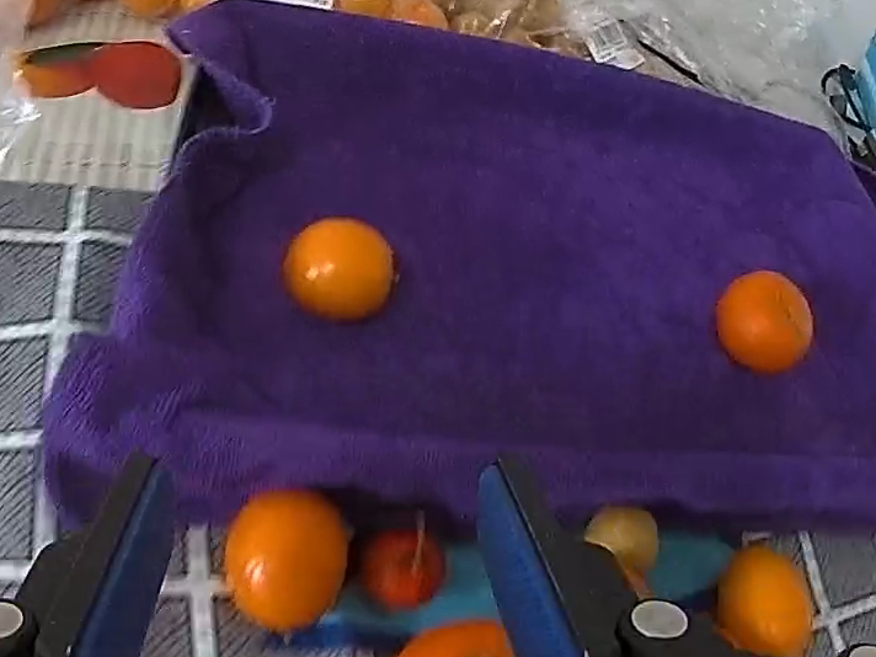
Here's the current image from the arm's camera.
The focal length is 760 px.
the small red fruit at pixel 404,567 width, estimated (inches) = 1
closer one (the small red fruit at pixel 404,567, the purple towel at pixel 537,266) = small red fruit
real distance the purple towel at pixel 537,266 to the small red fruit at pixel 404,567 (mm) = 139
